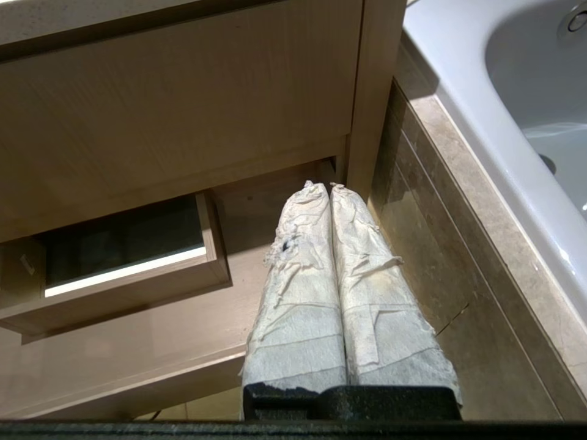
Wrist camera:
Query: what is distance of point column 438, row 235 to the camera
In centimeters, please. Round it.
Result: 64cm
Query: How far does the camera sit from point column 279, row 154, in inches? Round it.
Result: 28in
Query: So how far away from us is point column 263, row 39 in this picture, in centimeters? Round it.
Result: 50cm
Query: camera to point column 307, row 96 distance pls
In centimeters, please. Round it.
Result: 61cm
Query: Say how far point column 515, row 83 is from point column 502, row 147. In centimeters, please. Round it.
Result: 41cm
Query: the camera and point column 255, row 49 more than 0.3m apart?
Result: yes
